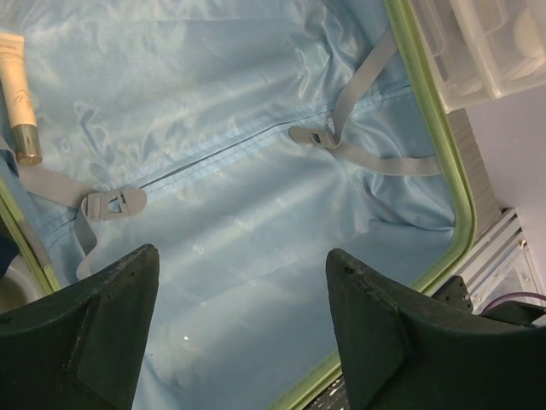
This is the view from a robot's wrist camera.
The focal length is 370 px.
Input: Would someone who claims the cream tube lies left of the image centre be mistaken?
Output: No
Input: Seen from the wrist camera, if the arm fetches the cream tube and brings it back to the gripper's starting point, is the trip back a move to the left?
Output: No
